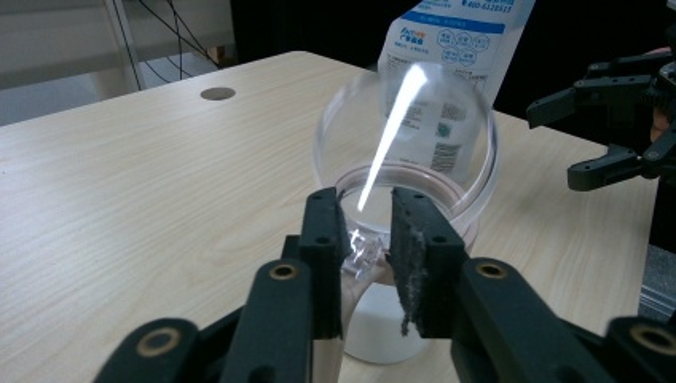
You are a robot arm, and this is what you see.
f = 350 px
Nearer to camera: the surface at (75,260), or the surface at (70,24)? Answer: the surface at (75,260)
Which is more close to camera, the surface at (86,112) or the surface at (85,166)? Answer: the surface at (85,166)
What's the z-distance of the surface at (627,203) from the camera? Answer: 0.342 meters
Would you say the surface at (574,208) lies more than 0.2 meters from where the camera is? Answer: yes
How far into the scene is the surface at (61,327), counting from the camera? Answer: 0.205 meters
